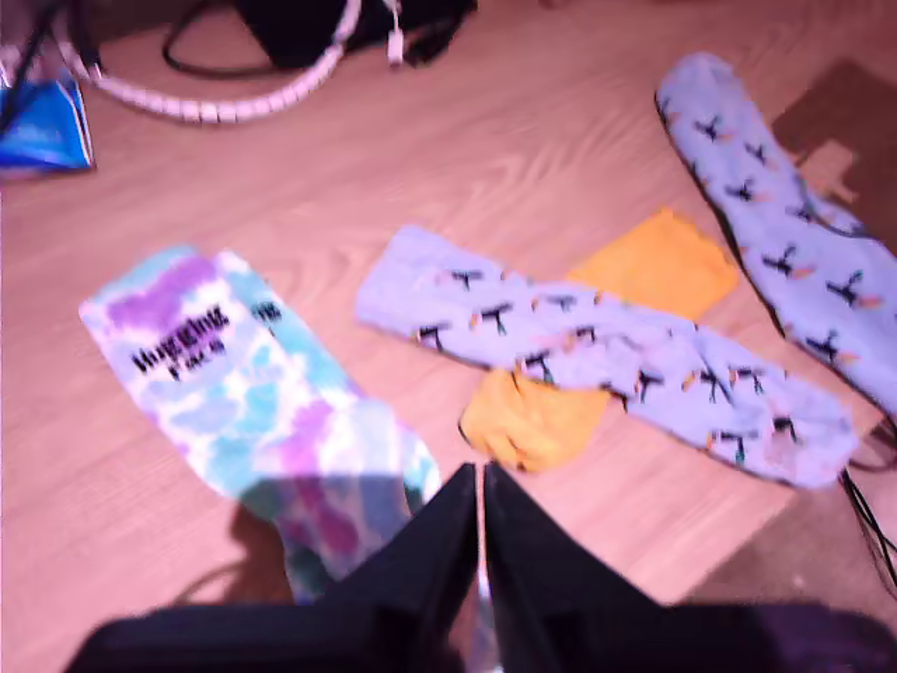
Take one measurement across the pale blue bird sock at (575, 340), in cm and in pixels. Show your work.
True size ≈ 29.8 cm
Opposite edges: (377, 264), (855, 449)
Size in the image = √((855 - 377)² + (449 - 264)²) = 513 px
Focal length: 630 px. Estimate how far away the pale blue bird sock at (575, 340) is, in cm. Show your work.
Distance from the camera = focal length · true size / size in the image = 630 · 29.8 / 513 = 36.6 cm
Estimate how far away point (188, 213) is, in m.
0.414
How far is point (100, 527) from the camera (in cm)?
31.8
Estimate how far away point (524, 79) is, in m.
0.507
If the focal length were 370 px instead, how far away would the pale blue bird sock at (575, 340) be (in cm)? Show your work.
Distance from the camera = focal length · true size / size in the image = 370 · 29.8 / 513 = 21.5 cm
